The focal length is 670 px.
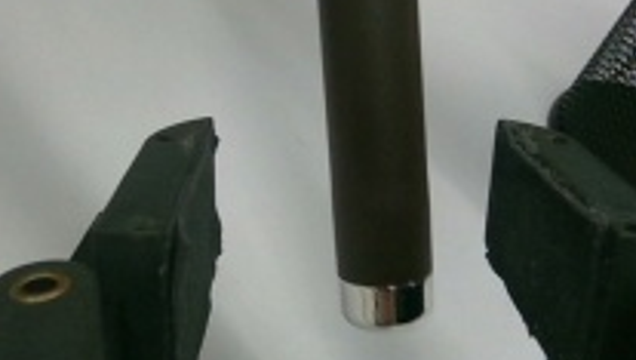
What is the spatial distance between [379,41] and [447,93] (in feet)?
0.562

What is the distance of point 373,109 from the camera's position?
0.095 m

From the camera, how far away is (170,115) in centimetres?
21.3

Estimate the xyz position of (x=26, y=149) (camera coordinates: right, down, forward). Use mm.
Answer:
(-84, -9, 190)

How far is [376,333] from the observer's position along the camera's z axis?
18.3 cm

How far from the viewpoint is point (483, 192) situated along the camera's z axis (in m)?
0.229

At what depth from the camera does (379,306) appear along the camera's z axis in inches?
4.89

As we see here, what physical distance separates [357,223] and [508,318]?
113mm

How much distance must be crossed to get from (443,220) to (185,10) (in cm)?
12.3

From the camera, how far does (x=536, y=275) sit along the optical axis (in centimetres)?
8.2

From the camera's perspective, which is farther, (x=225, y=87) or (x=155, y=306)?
(x=225, y=87)

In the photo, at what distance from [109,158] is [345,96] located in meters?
0.119

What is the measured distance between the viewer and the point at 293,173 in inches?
8.31

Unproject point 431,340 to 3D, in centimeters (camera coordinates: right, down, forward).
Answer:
(3.1, 4.3, 18.7)

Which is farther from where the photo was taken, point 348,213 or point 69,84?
point 69,84

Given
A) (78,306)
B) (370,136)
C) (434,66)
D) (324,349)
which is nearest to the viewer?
(78,306)

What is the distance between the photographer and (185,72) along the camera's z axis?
22.8cm

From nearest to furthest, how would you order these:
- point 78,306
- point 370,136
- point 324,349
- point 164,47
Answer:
point 78,306 → point 370,136 → point 324,349 → point 164,47

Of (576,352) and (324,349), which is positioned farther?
(324,349)

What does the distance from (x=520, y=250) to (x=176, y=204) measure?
0.141ft

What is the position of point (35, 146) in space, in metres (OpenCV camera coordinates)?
(-0.082, -0.010, 0.191)

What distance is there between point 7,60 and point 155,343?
0.168 meters

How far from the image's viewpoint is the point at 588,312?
72 millimetres
